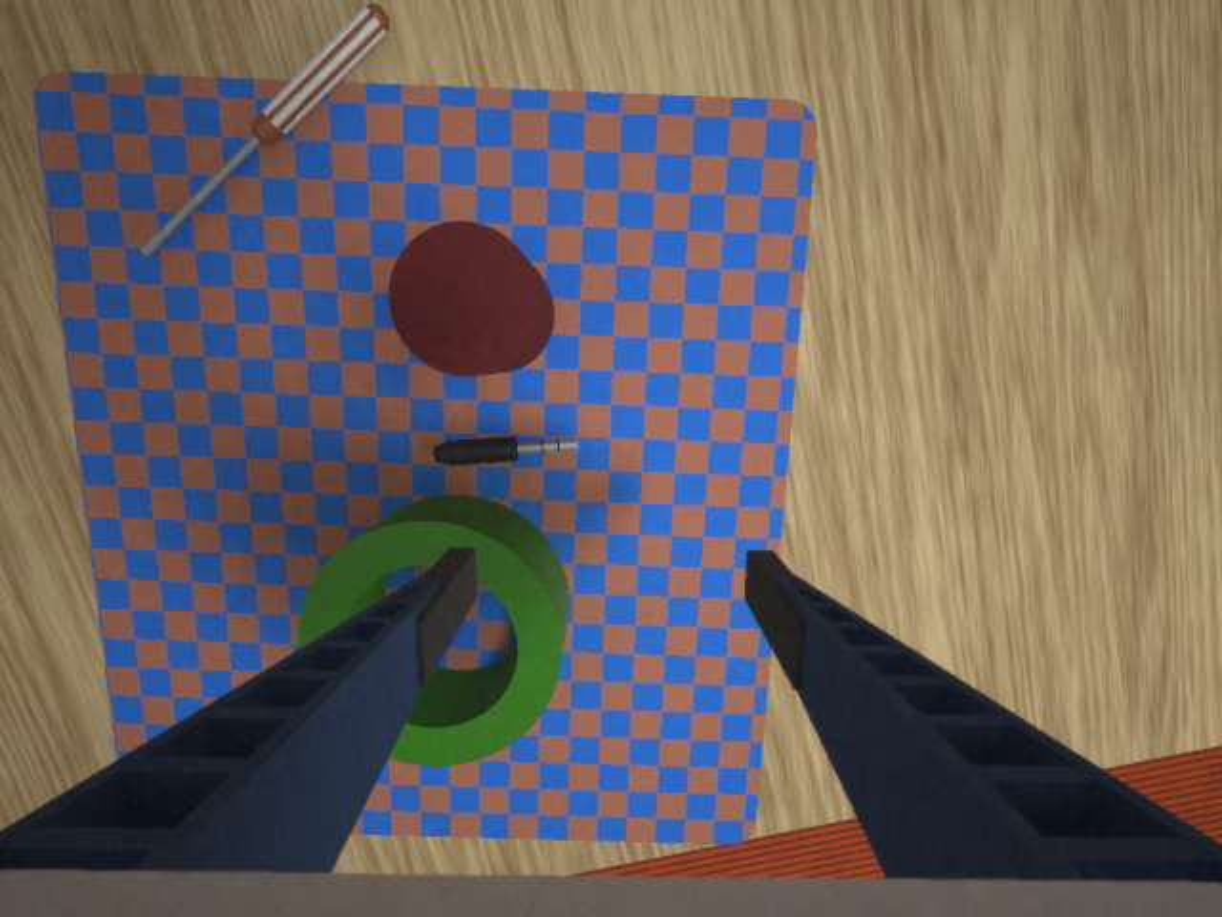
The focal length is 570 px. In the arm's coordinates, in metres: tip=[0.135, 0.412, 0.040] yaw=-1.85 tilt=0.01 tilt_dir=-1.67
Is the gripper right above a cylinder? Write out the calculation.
Cylinder: pixel (470, 300)
Going straight down, the gripper lands at: (610, 472)
Error right in the picture ~ -0.052 m
Error up in the picture ~ 0.077 m
Picture right, in the arm's axes = (cos(yaw), sin(yaw)) = (cos(-1.85), sin(-1.85)) = (-0.276, -0.961)
Picture up, in the arm's axes = (-sin(yaw), cos(yaw)) = (0.961, -0.276)
Move = error right * picture right + error up * picture up = -0.052 * (-0.276, -0.961) + 0.077 * (0.961, -0.276) = (0.088, 0.029) m
Target = tip + move = (0.135, 0.412) + (0.088, 0.029) = (0.223, 0.441) m
Length of the move = sqrt(0.088**2 + 0.029**2) = 0.093 m
Lined up (within 0.02 m)? 0.093 >= 0.02, so no
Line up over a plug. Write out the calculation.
Plug: pixel (497, 449)
Going straight down, the gripper lands at: (610, 472)
Error right in the picture ~ -0.054 m
Error up in the picture ~ 0.013 m
Picture right, in the arm's axes = (cos(yaw), sin(yaw)) = (cos(-1.85), sin(-1.85)) = (-0.276, -0.961)
Picture up, in the arm's axes = (-sin(yaw), cos(yaw)) = (0.961, -0.276)
Move = error right * picture right + error up * picture up = -0.054 * (-0.276, -0.961) + 0.013 * (0.961, -0.276) = (0.027, 0.048) m
Target = tip + move = (0.135, 0.412) + (0.027, 0.048) = (0.162, 0.460) m
Length of the move = sqrt(0.027**2 + 0.048**2) = 0.055 m
Lined up to begin with (within 0.02 m)? 0.055 >= 0.02, so no
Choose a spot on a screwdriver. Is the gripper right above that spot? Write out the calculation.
Screwdriver: pixel (294, 102)
Going straight down, the gripper lands at: (610, 472)
Error right in the picture ~ -0.137 m
Error up in the picture ~ 0.163 m
Picture right, in the arm's axes = (cos(yaw), sin(yaw)) = (cos(-1.85), sin(-1.85)) = (-0.276, -0.961)
Picture up, in the arm's axes = (-sin(yaw), cos(yaw)) = (0.961, -0.276)
Move = error right * picture right + error up * picture up = -0.137 * (-0.276, -0.961) + 0.163 * (0.961, -0.276) = (0.194, 0.087) m
Target = tip + move = (0.135, 0.412) + (0.194, 0.087) = (0.329, 0.499) m
Length of the move = sqrt(0.194**2 + 0.087**2) = 0.213 m
Lined up (within 0.02 m)? 0.213 >= 0.02, so no
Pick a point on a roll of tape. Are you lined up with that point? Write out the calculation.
Roll of tape: pixel (510, 568)
Going straight down, the gripper lands at: (610, 472)
Error right in the picture ~ -0.042 m
Error up in the picture ~ -0.032 m
Picture right, in the arm's axes = (cos(yaw), sin(yaw)) = (cos(-1.85), sin(-1.85)) = (-0.276, -0.961)
Picture up, in the arm's axes = (-sin(yaw), cos(yaw)) = (0.961, -0.276)
Move = error right * picture right + error up * picture up = -0.042 * (-0.276, -0.961) + (-0.032) * (0.961, -0.276) = (-0.019, 0.049) m
Target = tip + move = (0.135, 0.412) + (-0.019, 0.049) = (0.116, 0.461) m
Length of the move = sqrt((-0.019)**2 + 0.049**2) = 0.053 m
Lined up (within 0.02 m)? 0.053 >= 0.02, so no
